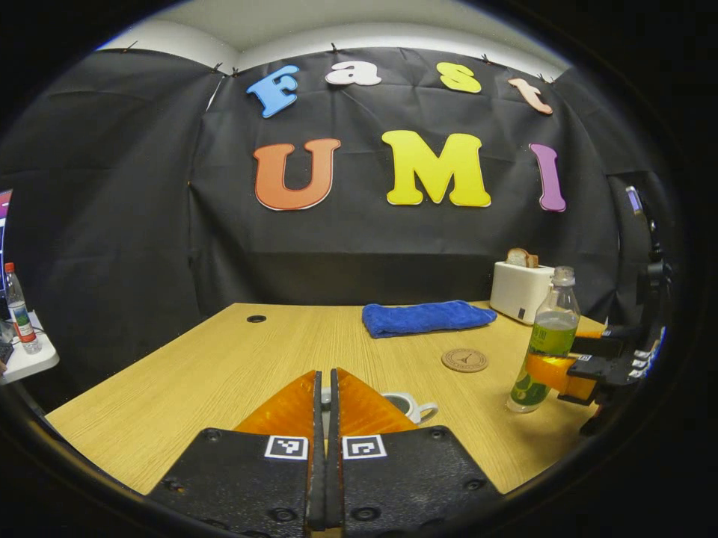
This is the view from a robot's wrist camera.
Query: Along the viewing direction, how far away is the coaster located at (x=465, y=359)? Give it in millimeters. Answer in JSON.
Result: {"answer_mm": 371}
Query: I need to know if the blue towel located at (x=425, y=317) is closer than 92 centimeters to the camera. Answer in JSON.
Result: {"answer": true}
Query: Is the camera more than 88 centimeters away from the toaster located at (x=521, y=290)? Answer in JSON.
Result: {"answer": false}
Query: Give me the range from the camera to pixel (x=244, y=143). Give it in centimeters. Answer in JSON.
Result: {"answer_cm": 70.7}
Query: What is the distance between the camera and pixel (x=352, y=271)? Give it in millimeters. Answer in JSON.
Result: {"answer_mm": 719}
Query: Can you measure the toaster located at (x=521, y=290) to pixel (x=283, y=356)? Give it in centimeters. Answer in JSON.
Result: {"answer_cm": 58.2}
